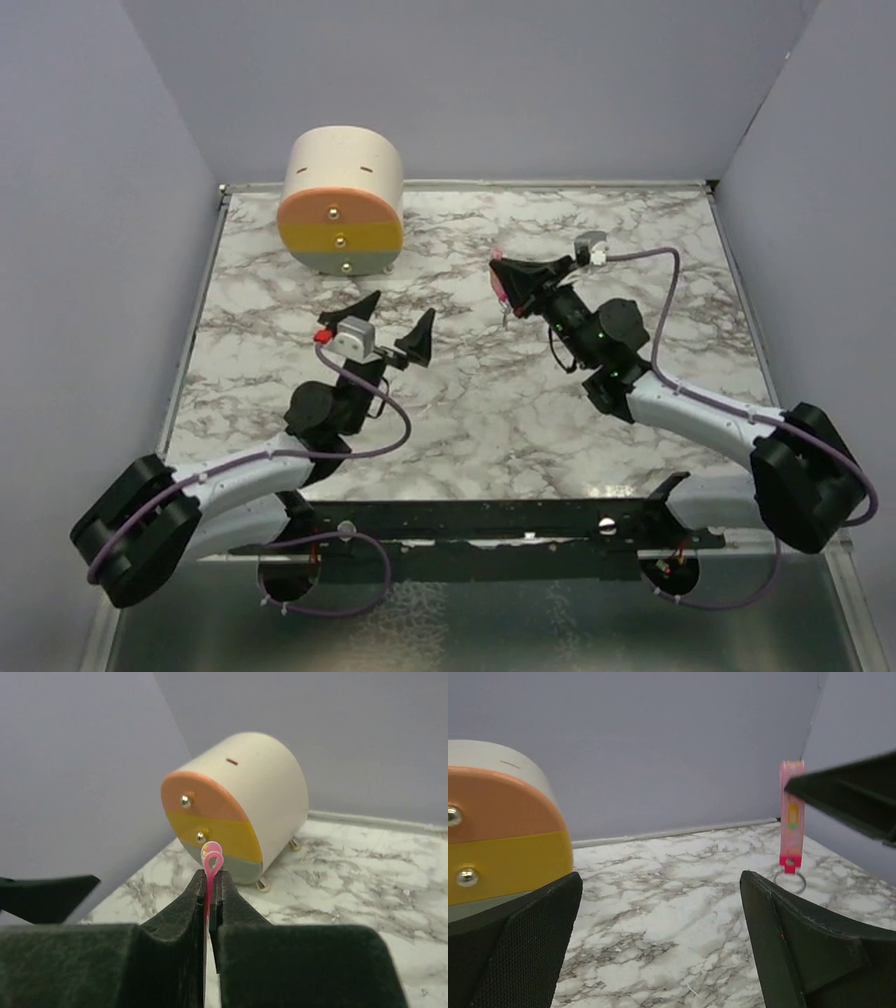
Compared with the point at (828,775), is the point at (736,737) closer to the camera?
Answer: No
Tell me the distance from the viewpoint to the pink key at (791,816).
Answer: Depth: 9.1 inches.
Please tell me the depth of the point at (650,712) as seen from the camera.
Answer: 23.6 inches or so.
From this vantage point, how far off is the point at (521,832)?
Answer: Approximately 12.5 inches.
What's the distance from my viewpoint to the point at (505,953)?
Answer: I'd say 3.2 inches.
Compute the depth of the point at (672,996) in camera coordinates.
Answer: The depth is 13.8 inches.
